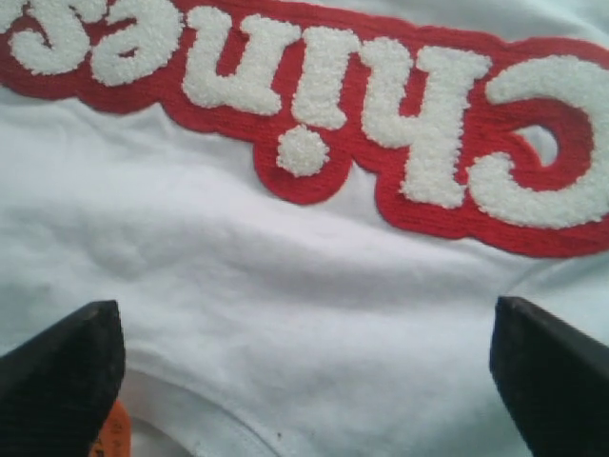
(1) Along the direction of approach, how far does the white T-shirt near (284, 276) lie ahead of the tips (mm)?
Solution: 47 millimeters in the pointing direction.
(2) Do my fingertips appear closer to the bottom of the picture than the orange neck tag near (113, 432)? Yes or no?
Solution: No.
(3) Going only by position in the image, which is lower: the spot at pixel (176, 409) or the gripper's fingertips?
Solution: The spot at pixel (176, 409) is lower in the image.
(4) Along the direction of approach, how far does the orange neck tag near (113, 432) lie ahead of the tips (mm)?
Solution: 11 millimeters in the pointing direction.
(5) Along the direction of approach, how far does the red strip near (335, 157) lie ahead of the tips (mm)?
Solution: 79 millimeters in the pointing direction.
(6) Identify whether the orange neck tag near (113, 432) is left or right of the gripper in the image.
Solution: For the orange neck tag near (113, 432), it's left.
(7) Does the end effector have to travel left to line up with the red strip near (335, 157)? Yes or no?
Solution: No.
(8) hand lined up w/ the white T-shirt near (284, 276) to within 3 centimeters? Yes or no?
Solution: Yes.
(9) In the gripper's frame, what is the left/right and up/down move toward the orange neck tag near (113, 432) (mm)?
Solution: It's 60 millimeters to the left and 44 millimeters down.
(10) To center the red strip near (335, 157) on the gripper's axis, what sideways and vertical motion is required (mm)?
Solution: To line the gripper up with the red strip near (335, 157) in its own frame, it should move 11 millimeters to the right and 26 millimeters up.
